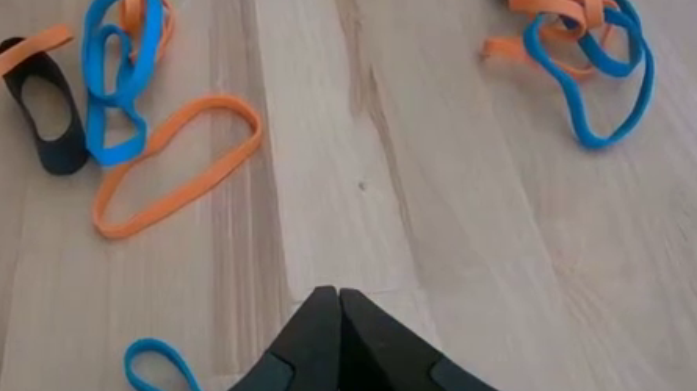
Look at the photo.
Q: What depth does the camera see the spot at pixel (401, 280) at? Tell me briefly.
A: Looks like 177 millimeters.
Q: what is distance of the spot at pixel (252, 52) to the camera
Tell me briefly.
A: Estimated at 223 millimeters.
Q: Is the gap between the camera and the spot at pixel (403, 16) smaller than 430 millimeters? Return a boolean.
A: True
